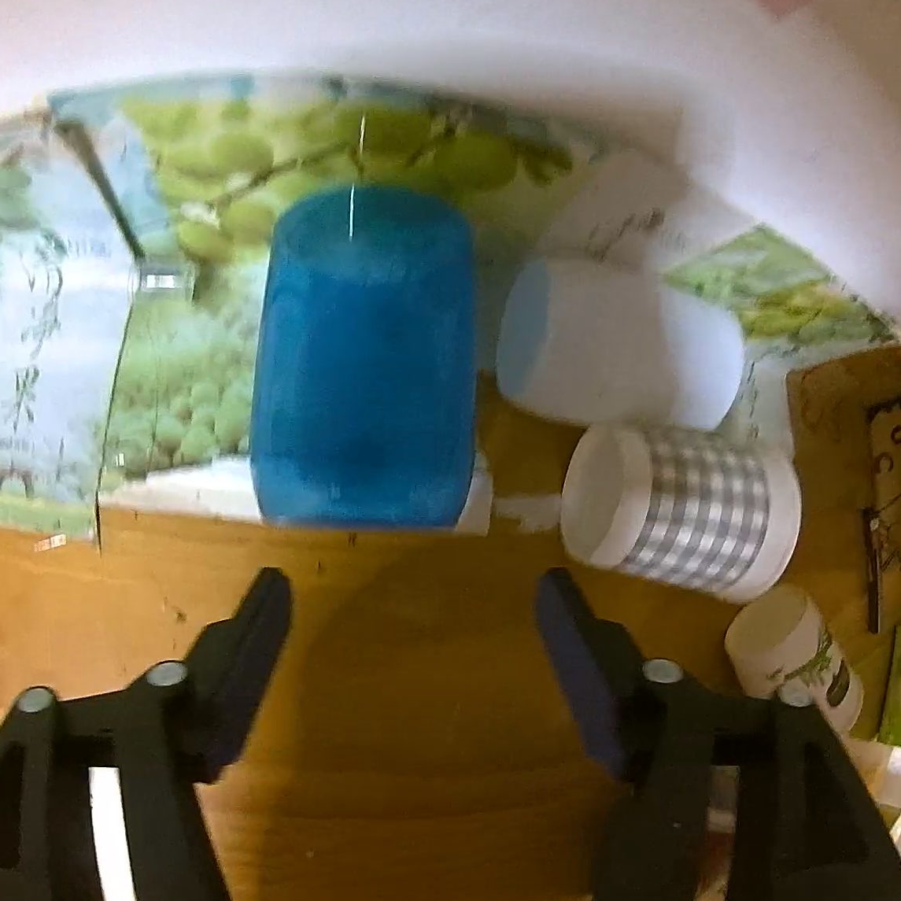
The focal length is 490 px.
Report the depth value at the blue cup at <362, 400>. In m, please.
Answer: Roughly 0.131 m
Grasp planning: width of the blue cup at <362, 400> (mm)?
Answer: Roughly 65 mm
